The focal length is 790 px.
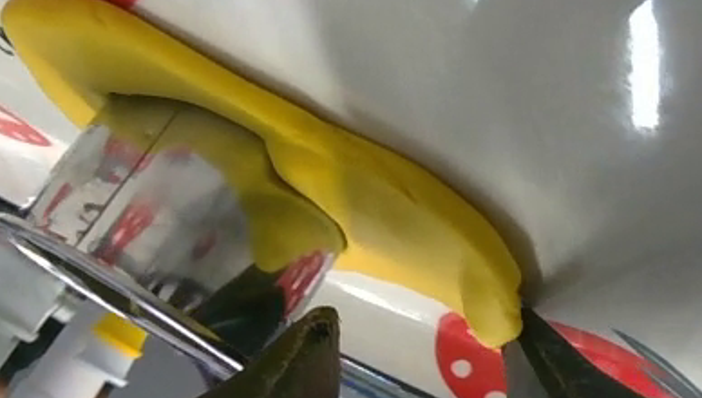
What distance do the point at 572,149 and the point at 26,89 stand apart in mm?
164

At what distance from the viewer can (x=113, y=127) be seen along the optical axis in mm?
146

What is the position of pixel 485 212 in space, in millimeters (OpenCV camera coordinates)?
(21, 2, 118)

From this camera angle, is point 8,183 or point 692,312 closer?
point 692,312

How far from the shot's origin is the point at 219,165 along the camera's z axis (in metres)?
0.14

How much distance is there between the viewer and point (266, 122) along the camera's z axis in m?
0.12

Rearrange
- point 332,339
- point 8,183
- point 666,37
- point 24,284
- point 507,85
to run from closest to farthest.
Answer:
point 666,37
point 507,85
point 332,339
point 8,183
point 24,284

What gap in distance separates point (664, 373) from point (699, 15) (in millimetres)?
93

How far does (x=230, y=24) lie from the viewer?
110 mm

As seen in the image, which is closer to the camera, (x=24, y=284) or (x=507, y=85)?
(x=507, y=85)

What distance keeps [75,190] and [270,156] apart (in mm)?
38

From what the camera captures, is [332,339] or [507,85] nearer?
[507,85]

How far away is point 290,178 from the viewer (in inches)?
5.31

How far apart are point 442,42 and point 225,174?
0.199 ft

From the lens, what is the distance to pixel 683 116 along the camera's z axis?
72 mm

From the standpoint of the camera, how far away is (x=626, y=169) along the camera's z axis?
0.281ft

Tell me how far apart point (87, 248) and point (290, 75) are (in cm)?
5.1

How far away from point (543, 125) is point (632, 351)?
0.07 metres

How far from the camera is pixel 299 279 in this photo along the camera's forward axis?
0.466 ft

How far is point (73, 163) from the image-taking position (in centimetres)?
14.9

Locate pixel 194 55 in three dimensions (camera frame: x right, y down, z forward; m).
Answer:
(-0.024, -0.022, 0.124)

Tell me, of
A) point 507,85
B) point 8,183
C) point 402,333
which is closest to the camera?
point 507,85

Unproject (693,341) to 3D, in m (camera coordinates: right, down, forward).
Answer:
(0.054, 0.022, 0.117)
